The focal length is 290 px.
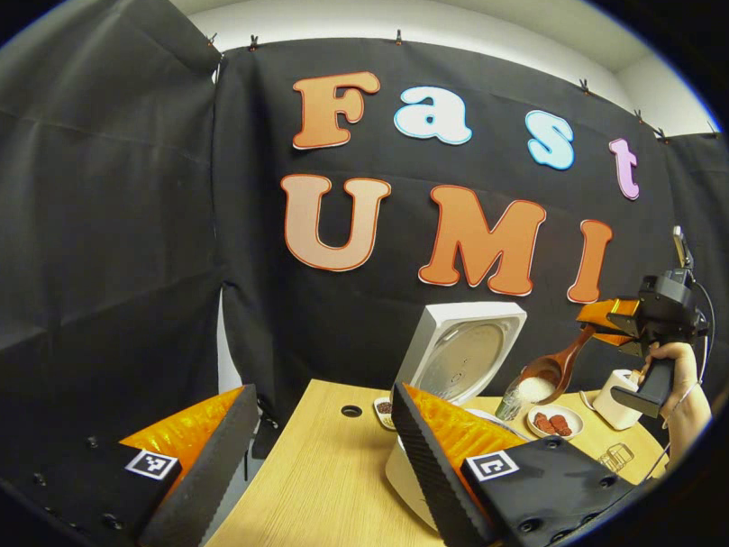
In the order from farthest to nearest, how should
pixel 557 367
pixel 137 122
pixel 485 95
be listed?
pixel 485 95
pixel 137 122
pixel 557 367

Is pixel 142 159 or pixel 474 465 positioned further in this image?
pixel 142 159

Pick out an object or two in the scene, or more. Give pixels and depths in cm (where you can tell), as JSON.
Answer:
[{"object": "white holder", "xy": [621, 415]}, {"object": "pale wooden worktop", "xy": [322, 504]}, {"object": "wooden spoon", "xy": [547, 373], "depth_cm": 31.3}, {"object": "small dish", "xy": [383, 409], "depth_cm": 68.4}, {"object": "white rice cooker", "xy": [407, 477], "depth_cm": 34.6}]

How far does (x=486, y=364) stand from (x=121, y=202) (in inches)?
31.20

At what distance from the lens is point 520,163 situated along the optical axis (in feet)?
2.307

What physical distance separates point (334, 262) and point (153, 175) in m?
0.558

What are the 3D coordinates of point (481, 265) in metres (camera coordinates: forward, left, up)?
(0.758, -0.329, 0.025)

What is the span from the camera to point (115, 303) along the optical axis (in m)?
0.405

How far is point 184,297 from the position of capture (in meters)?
0.654

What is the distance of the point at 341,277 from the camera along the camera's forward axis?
828 millimetres

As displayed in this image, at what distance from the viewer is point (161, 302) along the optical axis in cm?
55.7

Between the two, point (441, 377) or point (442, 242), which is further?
point (442, 242)

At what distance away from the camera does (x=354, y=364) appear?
0.887 meters

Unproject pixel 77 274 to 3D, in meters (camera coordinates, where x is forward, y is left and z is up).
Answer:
(0.306, 0.483, -0.002)

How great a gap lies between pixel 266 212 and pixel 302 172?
18.3 cm

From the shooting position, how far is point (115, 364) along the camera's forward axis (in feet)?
1.279

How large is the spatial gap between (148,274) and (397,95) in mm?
867

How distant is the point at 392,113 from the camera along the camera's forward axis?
28.14 inches
